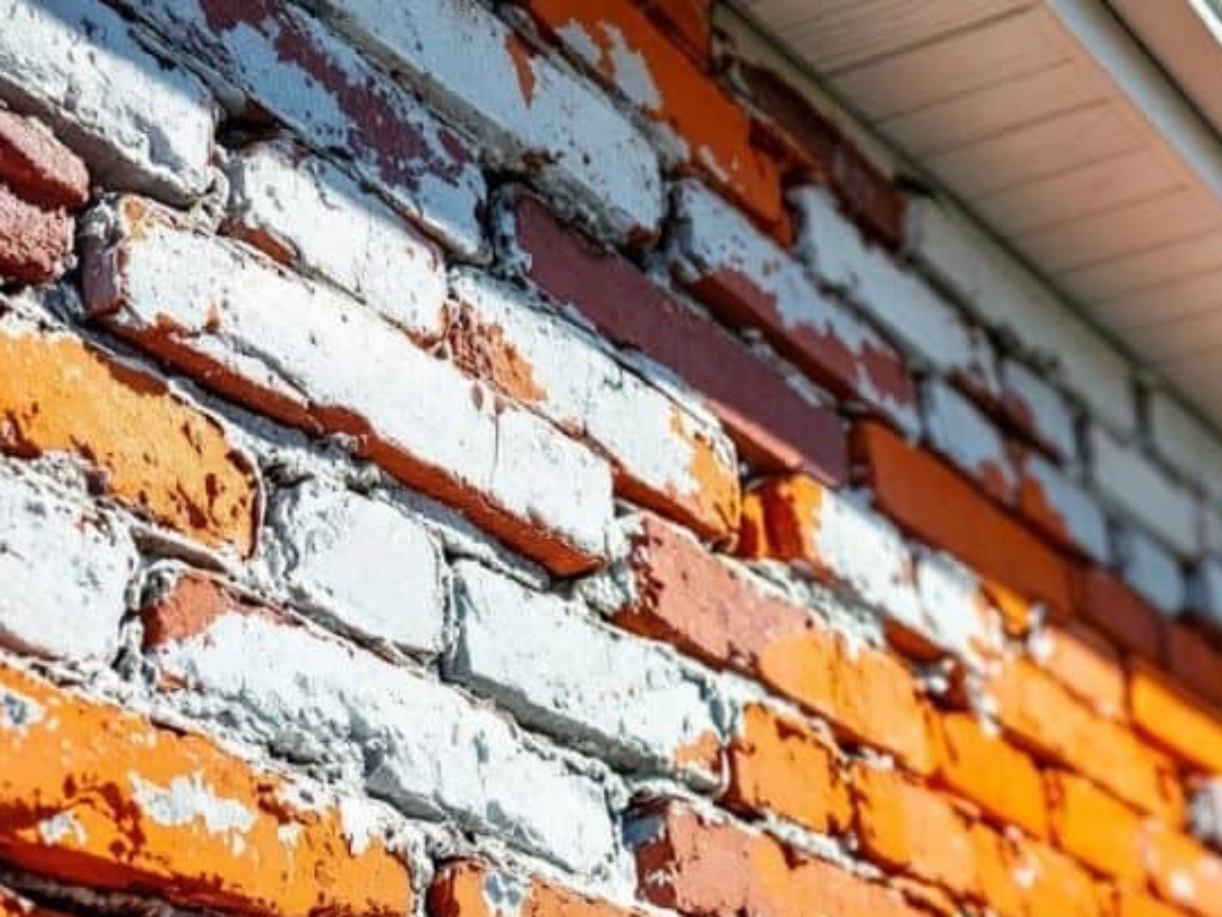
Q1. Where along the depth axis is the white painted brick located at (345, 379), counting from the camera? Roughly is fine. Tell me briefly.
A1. 1085 mm, roughly.

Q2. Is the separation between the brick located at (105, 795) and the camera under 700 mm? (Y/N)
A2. N.

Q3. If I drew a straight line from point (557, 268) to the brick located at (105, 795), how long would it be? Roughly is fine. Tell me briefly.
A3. About 344 mm.

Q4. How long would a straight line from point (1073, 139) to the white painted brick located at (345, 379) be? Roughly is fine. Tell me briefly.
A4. Close to 522 mm.

